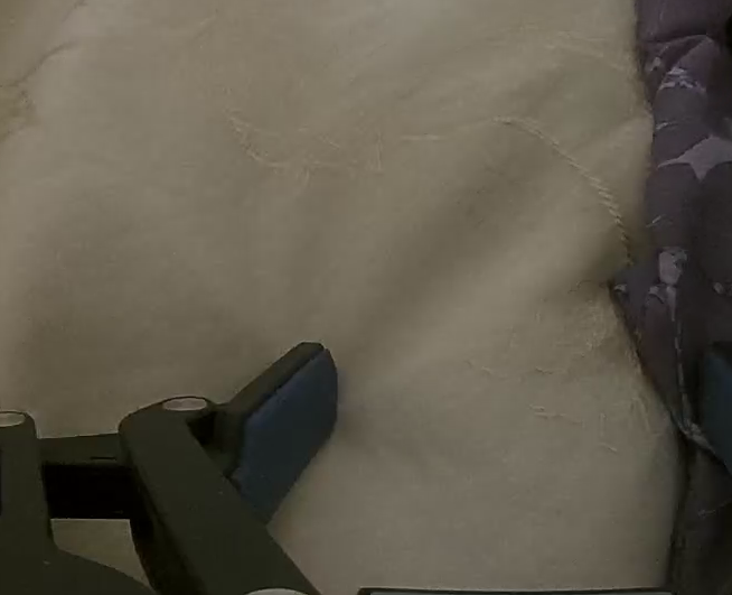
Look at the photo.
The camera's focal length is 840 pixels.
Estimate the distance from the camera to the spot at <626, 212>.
0.163m.
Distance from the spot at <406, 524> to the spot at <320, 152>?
0.077m.
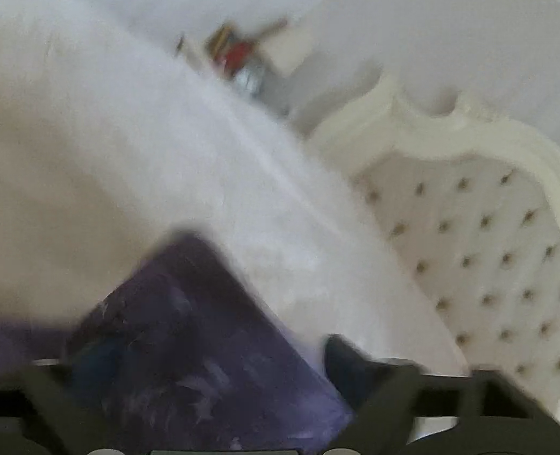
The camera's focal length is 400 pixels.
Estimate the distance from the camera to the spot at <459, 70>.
1.409m.
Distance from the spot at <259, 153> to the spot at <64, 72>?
0.509m.
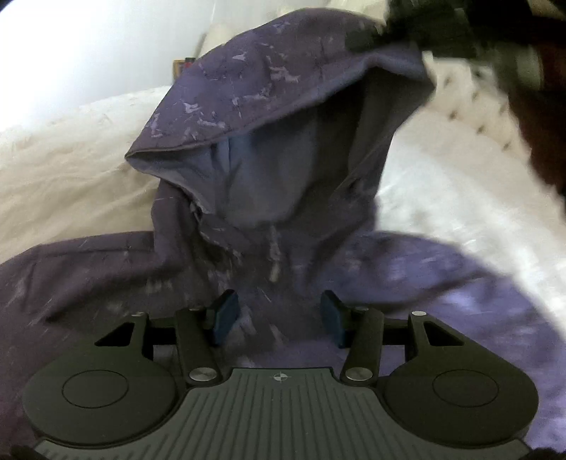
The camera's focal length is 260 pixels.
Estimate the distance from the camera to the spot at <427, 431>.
0.039m.
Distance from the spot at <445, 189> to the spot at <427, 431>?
0.473m.
